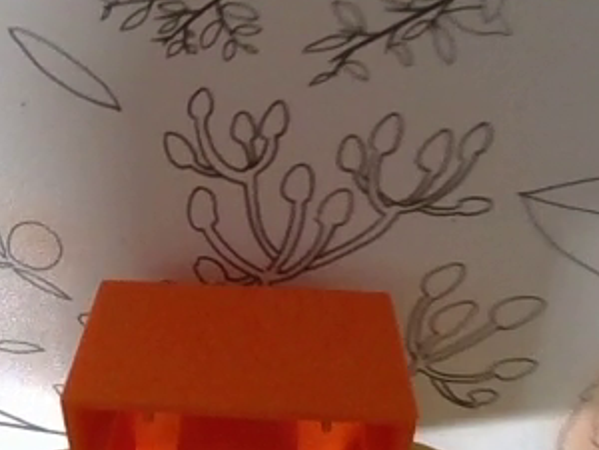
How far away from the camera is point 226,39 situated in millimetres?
80

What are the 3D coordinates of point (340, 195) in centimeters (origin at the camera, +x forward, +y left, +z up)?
(8.8, -0.4, 0.3)

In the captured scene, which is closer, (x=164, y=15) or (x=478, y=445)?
(x=164, y=15)

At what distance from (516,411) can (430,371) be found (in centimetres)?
1.3

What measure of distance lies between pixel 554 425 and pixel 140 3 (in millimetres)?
73

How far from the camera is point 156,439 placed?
0.293 ft

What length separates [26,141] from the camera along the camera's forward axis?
0.280 ft

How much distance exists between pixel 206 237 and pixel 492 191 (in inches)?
1.28

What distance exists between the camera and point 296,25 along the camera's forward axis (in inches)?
3.12

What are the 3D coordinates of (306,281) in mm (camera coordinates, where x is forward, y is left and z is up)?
(94, -1, -7)

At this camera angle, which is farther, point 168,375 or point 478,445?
point 478,445

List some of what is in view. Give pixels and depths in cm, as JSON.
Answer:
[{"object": "orange brick", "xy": [240, 363], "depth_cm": 8.0}]

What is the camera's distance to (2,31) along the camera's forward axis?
0.261 ft

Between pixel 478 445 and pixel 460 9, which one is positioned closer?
pixel 460 9

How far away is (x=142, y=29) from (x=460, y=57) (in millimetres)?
33

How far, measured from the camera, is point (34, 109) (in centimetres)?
8.4

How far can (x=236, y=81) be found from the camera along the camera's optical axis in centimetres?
8.2

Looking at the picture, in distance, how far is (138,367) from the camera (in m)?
0.08
